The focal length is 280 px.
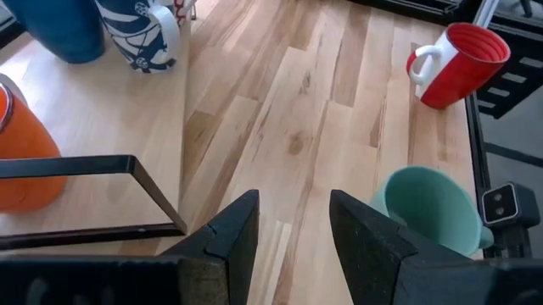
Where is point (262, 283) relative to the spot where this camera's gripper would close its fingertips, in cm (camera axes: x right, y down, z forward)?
(-2.1, 11.5, 17.6)

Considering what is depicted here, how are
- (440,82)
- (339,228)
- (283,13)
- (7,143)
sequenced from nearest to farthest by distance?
(339,228) < (7,143) < (440,82) < (283,13)

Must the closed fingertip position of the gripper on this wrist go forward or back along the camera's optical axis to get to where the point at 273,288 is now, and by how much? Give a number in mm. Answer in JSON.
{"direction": "forward", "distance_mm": 174}

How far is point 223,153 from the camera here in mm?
362

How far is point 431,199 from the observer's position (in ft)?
0.922

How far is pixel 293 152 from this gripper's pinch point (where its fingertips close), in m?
0.266

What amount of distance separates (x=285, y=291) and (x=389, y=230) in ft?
0.806

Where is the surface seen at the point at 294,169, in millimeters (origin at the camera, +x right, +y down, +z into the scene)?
(28, 20, 360)

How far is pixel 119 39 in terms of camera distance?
0.311 m

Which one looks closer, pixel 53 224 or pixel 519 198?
pixel 53 224

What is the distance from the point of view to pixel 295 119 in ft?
1.325

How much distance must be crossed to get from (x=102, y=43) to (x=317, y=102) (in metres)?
0.313

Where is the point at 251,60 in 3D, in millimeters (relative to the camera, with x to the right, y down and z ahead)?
(-37, -159, 461)

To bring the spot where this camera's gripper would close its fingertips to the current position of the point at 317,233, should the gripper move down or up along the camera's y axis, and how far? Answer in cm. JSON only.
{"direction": "down", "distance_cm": 7.2}

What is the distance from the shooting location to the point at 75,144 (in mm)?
295

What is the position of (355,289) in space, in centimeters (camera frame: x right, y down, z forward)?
(2.5, 4.0, 8.2)

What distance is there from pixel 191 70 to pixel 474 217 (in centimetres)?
41.0

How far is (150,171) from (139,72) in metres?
0.153

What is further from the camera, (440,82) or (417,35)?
(417,35)

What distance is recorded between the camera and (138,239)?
0.965ft

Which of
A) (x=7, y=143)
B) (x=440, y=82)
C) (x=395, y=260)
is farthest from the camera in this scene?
(x=440, y=82)

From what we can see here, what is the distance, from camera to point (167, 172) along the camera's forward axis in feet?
0.954

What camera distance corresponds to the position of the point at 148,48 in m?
0.320

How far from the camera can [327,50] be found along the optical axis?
0.497m

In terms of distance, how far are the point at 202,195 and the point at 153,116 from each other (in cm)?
11.1

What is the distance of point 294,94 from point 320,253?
0.790 ft

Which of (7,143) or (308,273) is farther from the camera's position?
(308,273)
